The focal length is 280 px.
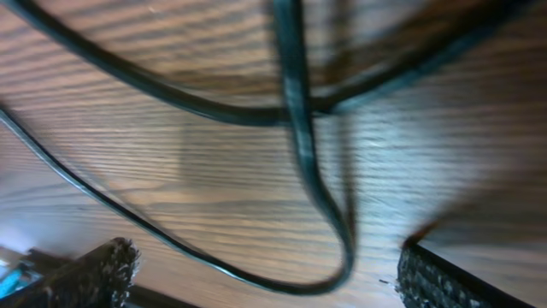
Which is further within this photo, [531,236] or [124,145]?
[124,145]

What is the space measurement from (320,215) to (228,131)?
4.5cm

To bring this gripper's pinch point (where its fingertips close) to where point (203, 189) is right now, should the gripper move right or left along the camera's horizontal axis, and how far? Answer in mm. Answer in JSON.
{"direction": "left", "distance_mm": 28}

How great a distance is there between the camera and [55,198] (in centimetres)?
20.4

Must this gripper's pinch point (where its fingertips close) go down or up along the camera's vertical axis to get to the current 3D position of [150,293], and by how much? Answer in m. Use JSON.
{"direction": "down", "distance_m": 0.132}

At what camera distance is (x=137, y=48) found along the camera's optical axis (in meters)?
0.078

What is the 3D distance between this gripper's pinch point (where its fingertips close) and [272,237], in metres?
0.031

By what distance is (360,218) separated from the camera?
0.094 m

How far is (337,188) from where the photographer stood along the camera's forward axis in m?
0.088

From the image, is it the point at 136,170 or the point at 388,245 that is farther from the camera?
the point at 136,170

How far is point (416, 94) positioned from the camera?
5.9cm

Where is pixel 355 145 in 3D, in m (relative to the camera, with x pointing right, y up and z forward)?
(0.023, 0.002, 0.074)

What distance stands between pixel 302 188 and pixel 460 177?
0.045m

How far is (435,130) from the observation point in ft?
0.206

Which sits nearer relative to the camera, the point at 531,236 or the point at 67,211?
the point at 531,236

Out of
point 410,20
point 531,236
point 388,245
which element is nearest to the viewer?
point 410,20

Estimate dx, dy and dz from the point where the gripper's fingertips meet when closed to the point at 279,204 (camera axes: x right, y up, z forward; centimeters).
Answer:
(0.3, 1.5, 1.1)

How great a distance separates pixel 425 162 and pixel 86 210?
21.7cm

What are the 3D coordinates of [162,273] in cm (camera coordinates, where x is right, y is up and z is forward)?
(-9.6, -10.7, 24.4)

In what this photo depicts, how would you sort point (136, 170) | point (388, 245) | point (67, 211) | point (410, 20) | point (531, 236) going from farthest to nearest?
point (67, 211) → point (136, 170) → point (388, 245) → point (531, 236) → point (410, 20)

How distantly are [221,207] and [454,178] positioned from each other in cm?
8.9

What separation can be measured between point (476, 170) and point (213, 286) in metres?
0.203

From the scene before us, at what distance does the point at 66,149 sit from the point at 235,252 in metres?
0.103

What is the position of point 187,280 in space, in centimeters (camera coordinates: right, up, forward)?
(-6.9, -10.7, 23.0)

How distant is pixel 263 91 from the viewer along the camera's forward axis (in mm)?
73

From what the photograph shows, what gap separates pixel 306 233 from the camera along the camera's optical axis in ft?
0.372

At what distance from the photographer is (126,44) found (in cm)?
7.8
